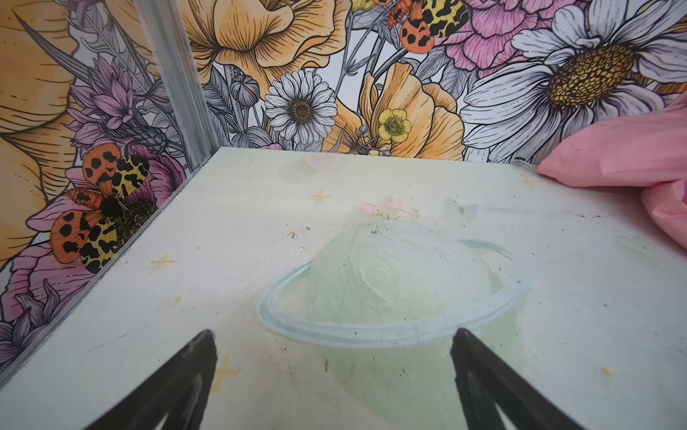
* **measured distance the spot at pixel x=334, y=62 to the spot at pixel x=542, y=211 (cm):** 36.8
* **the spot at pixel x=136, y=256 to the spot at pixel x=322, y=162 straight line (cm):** 27.4
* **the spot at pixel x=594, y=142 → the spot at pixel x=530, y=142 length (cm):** 9.4
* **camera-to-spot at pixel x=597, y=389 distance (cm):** 18.1
